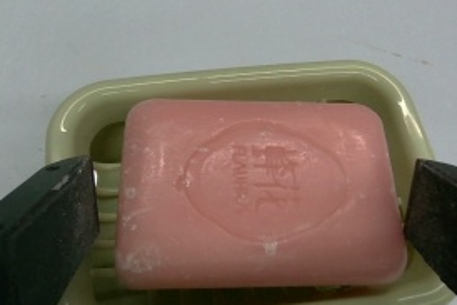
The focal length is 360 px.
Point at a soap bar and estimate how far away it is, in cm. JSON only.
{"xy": [257, 195], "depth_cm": 9.4}
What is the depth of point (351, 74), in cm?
12.7
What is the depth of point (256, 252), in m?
0.09
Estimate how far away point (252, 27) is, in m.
0.17
